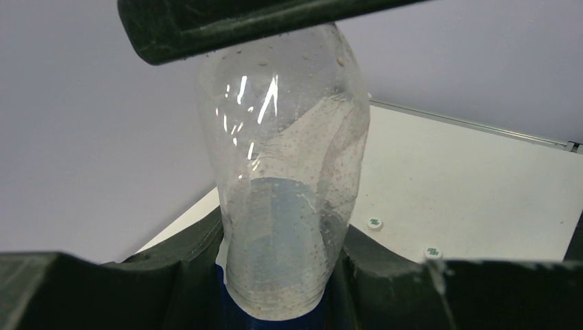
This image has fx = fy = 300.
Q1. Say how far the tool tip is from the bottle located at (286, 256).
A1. 7 centimeters

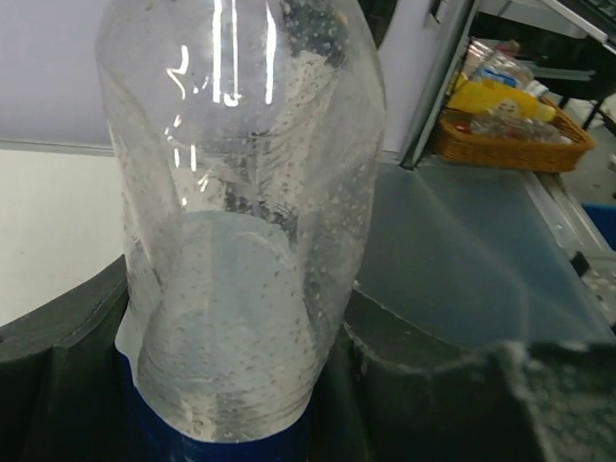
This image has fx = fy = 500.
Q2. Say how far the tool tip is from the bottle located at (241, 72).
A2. 9 centimeters

